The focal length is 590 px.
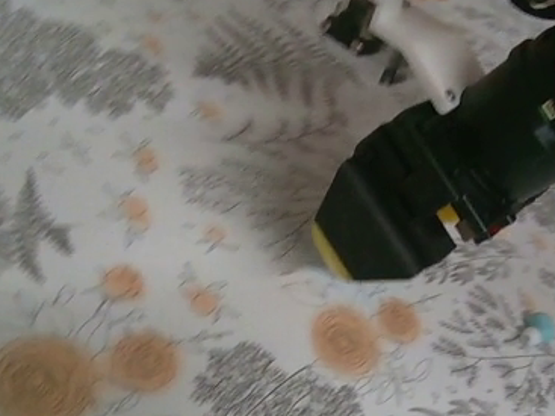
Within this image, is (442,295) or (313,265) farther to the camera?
(442,295)

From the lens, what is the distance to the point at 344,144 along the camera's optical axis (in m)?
0.41

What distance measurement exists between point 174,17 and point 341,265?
0.23 meters

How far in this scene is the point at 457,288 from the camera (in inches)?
14.53

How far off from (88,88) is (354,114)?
0.18 m

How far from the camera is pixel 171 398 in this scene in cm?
25.2

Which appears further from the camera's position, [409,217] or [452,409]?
[452,409]

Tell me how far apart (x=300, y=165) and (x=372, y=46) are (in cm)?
12.3

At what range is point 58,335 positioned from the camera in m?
0.25

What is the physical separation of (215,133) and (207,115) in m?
0.01

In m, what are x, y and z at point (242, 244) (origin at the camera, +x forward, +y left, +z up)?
(0.320, 0.018, -0.020)

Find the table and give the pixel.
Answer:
[79, 208]

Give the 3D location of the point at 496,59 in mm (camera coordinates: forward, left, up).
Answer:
(605, -227, 153)

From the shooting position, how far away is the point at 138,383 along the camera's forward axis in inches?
9.86

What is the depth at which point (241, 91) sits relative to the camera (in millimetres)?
398

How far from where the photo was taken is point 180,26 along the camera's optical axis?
1.349 feet

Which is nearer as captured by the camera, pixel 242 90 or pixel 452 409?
pixel 452 409

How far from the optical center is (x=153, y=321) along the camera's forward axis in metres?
0.27
